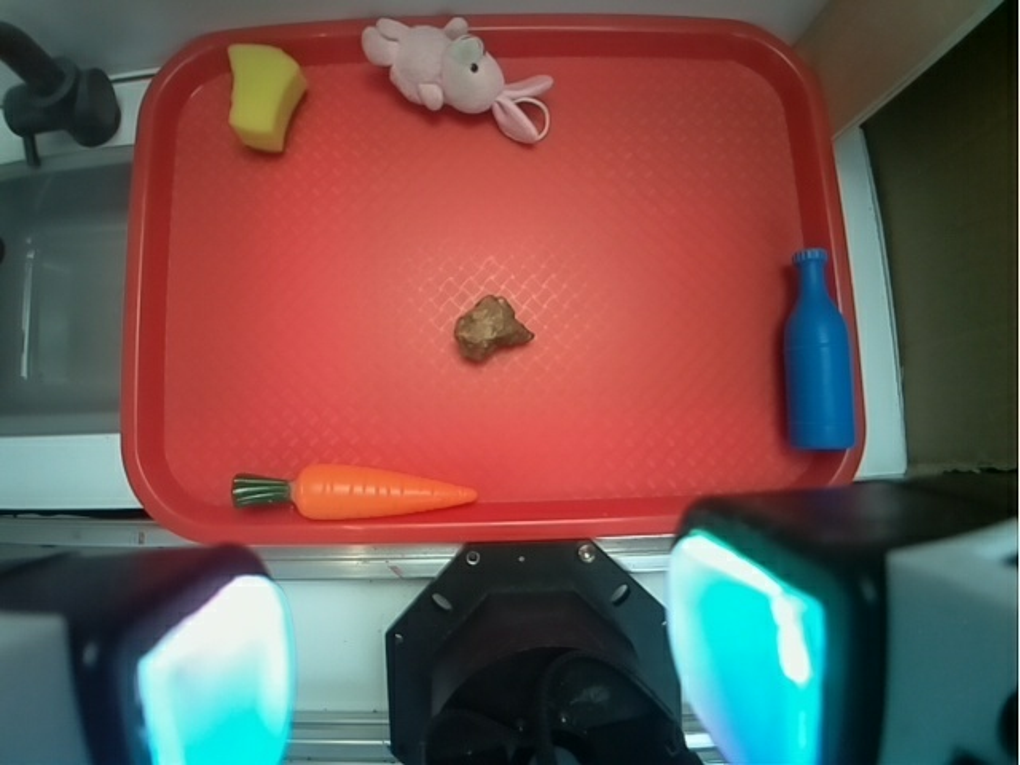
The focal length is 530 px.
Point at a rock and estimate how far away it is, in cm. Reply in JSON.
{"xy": [490, 324], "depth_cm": 29.6}
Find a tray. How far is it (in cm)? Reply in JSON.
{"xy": [671, 193], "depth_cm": 31.8}
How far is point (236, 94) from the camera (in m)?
0.299
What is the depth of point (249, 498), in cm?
28.2
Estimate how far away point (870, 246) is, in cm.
33.0
